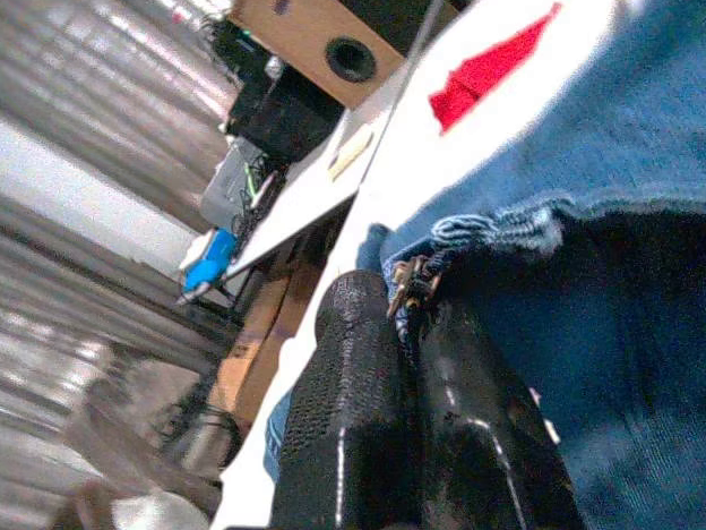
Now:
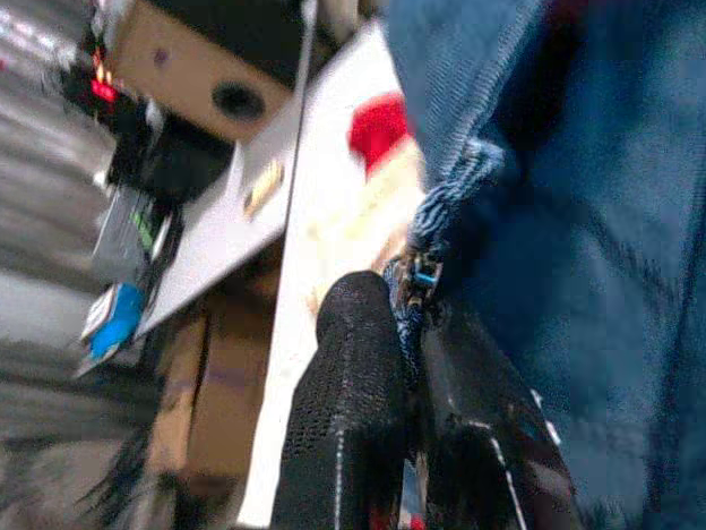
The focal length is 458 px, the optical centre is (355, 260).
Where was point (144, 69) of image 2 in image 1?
[265, 17]
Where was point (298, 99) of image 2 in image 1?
[406, 67]
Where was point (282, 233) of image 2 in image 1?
[351, 201]
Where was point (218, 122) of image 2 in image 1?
[329, 80]
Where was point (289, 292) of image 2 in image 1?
[337, 258]
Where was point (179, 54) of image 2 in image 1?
[299, 4]
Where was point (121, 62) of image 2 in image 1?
[243, 8]
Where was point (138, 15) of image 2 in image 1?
out of view
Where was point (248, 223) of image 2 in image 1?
[330, 186]
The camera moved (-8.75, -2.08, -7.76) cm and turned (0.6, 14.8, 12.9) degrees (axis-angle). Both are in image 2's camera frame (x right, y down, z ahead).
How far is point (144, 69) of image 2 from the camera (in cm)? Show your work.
Same point in image 1: (265, 17)
Lens distortion: small
Corrected for the turn = (265, 17) rotated by (-0.6, -14.8, -12.9) degrees = (75, 40)
Disparity in x = 75 − 144 = -69 px
Pixels from centre = 75 − 355 = -280 px
Depth = (focal length × move right − pixels from centre × move ahead) / disparity = (458 × (-8.75) − (-280) × (-7.76)) / (-69) = (-4007.5 − 2172.8) / (-69) = -6180.3 / (-69) = 89.6 cm
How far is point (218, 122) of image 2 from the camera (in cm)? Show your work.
Same point in image 1: (329, 80)
Lens distortion: small
Corrected for the turn = (329, 80) rotated by (-0.6, -14.8, -12.9) degrees = (165, 99)
Disparity in x = 165 − 218 = -53 px
Pixels from centre = 165 − 355 = -190 px
Depth = (focal length × move right − pixels from centre × move ahead) / disparity = (458 × (-8.75) − (-190) × (-7.76)) / (-53) = (-4007.5 − 1474.4) / (-53) = -5481.9 / (-53) = 103.4 cm
